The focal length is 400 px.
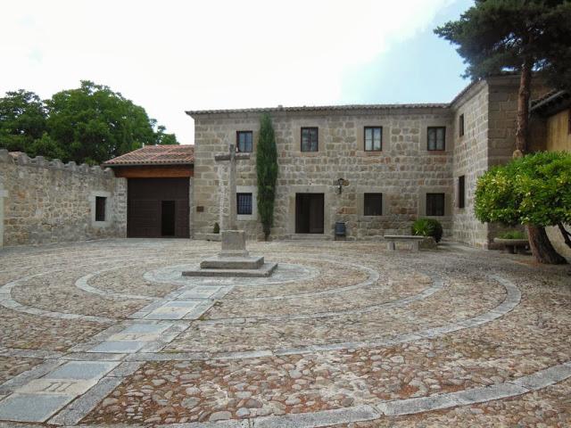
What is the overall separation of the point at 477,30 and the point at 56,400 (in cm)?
1109

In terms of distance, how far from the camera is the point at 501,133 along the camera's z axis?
13.1 meters

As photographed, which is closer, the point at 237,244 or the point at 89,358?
the point at 89,358

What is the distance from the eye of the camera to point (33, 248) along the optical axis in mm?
13555

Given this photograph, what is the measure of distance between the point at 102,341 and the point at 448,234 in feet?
52.4

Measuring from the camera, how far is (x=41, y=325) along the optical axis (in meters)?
4.56

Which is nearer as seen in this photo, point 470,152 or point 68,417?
point 68,417

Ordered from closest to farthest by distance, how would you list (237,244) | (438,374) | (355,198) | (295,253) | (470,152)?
(438,374) → (237,244) → (295,253) → (470,152) → (355,198)

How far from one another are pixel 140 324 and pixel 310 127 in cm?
1462

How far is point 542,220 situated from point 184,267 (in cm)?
742

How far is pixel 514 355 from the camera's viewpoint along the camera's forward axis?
3.68 m

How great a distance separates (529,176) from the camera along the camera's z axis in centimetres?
782

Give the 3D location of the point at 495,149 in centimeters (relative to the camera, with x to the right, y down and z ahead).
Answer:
(696, -214, 1313)

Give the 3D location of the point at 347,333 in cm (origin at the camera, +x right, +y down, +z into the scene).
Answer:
(67, 130, 428)

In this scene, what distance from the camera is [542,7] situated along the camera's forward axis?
9.08 metres

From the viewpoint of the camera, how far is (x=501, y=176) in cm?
838

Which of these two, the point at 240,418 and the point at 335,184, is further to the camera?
the point at 335,184

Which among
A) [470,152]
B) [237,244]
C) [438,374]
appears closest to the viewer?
[438,374]

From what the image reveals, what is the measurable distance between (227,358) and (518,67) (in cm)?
1122

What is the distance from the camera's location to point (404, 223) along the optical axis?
17391mm

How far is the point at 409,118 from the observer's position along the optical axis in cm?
1731

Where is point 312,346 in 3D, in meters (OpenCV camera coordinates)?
(0.27, 1.30, 3.89)

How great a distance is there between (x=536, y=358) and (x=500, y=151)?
1118 cm
